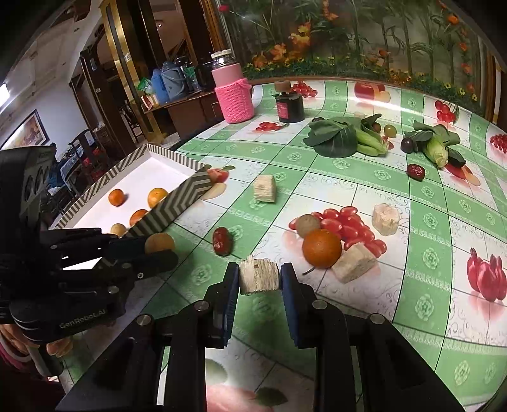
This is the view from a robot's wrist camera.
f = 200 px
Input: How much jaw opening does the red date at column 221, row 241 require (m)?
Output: 0.020 meters
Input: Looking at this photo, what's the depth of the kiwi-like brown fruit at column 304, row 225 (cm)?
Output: 16.4 centimeters
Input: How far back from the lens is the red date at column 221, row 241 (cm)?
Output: 17.3 centimeters
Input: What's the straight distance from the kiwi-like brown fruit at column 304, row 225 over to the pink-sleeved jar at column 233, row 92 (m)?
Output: 0.357 meters
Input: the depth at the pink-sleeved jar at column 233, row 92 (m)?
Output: 0.361 meters
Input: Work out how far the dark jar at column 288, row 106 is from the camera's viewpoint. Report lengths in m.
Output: 0.338 meters
